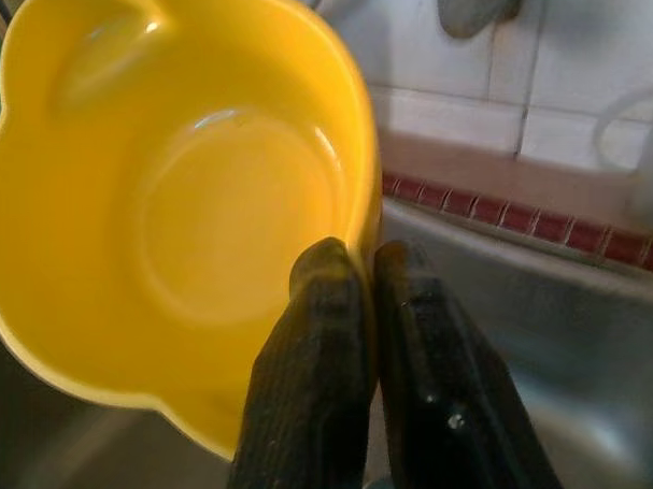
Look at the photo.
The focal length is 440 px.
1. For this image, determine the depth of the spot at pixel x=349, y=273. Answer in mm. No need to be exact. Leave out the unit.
78
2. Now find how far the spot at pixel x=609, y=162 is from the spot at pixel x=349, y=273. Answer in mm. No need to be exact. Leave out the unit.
272
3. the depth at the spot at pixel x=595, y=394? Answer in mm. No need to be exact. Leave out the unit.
270
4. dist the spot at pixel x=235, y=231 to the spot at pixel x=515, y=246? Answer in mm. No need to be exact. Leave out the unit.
175
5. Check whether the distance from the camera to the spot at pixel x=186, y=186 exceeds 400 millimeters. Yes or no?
no
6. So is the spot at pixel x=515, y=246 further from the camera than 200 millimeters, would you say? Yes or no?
yes
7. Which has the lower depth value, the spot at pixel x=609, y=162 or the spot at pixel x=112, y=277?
spot at pixel x=112, y=277
